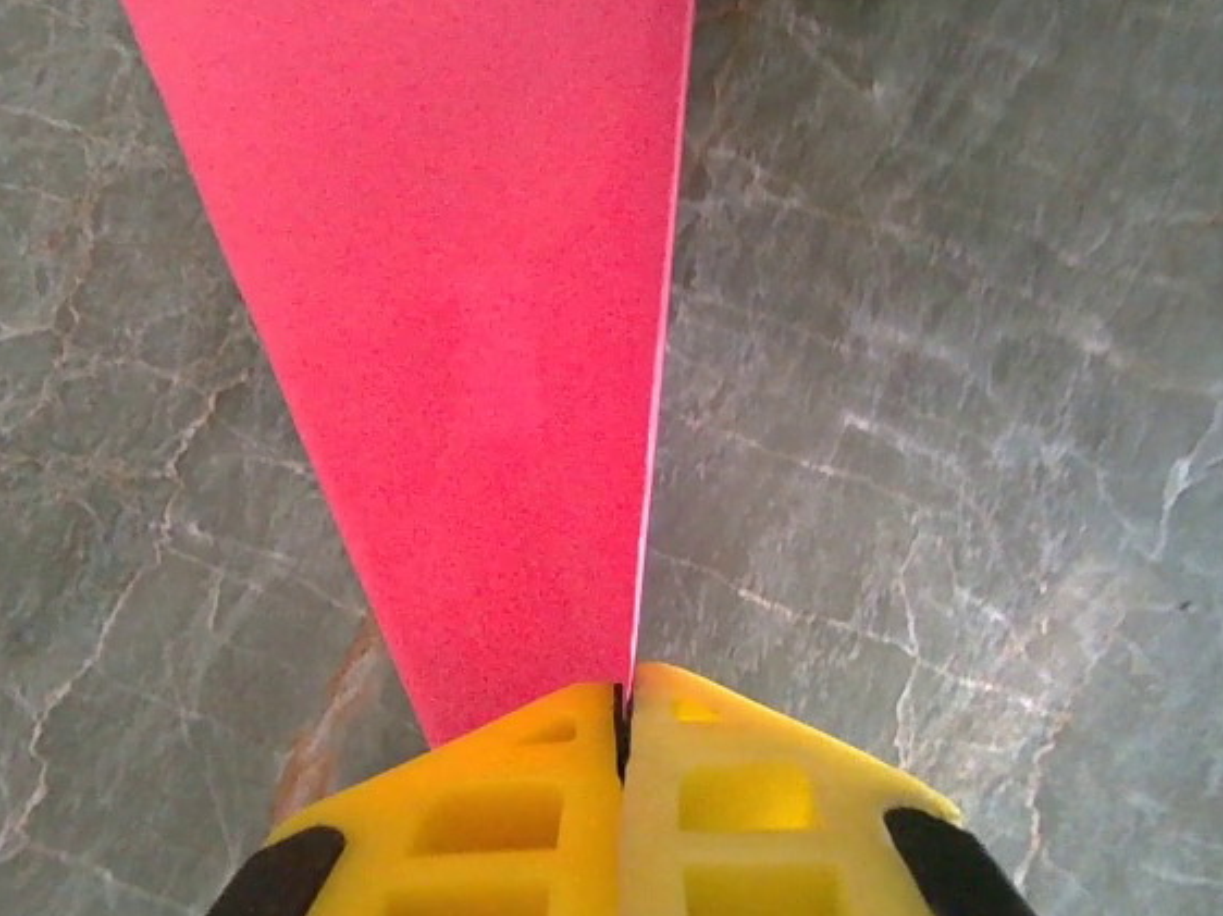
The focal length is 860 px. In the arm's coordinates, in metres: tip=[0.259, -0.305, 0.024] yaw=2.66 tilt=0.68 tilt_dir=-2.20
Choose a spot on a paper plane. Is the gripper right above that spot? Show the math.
Paper plane: at (466, 268)
Going straight down, the gripper lands at: (630, 703)
Error right in the picture ≈ -0.021 m
Error up in the picture ≈ 0.055 m
Picture right, in the arm's axes = (cos(yaw), sin(yaw)) = (cos(2.66), sin(2.66)) = (-0.886, 0.463)
Picture up, in the arm's axes = (-sin(yaw), cos(yaw)) = (-0.463, -0.886)
Move = error right · picture right + error up · picture up = -0.021 · (-0.886, 0.463) + 0.055 · (-0.463, -0.886) = (-0.007, -0.058) m
Goal = tip + move = (0.259, -0.305) + (-0.007, -0.058) = (0.252, -0.363) m
Distance to move = √((-0.007)² + (-0.058)²) = 0.058 m
Lined up (within 0.02 m)? 0.058 ≥ 0.02, so no
